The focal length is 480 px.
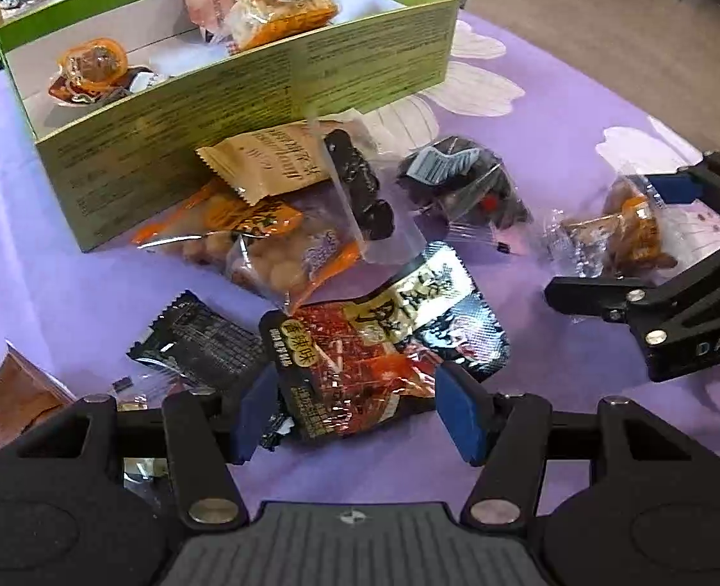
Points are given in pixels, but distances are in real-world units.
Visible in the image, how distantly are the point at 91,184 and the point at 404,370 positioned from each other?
0.157 m

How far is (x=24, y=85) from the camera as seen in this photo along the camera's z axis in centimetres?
27.9

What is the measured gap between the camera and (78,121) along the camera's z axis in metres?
0.163

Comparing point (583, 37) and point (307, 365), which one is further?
point (583, 37)

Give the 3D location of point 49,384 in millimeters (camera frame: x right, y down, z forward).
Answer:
(-113, 35, 147)

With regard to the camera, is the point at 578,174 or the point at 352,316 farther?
the point at 578,174

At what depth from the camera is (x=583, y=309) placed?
19.3 centimetres

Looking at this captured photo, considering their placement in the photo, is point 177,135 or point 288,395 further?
point 177,135

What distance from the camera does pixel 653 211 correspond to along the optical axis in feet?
0.686

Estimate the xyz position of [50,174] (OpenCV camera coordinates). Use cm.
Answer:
(-13.2, -4.8, 16.9)

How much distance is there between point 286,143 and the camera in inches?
8.90

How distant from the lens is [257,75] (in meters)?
0.215

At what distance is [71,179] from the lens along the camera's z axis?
0.178 metres

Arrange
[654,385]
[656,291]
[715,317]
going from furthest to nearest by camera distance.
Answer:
1. [654,385]
2. [656,291]
3. [715,317]

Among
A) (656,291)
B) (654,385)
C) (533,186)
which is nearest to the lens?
(656,291)

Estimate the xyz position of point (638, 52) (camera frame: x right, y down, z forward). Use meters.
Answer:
(1.443, -1.203, 1.932)

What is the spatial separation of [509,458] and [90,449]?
7.2 centimetres

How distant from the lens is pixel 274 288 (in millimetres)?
184

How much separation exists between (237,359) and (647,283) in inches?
6.45

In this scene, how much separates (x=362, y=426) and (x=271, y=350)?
1.71 inches

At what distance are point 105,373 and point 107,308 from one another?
0.107ft

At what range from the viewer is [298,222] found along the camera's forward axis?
19.5 cm

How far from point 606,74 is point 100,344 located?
6.960ft
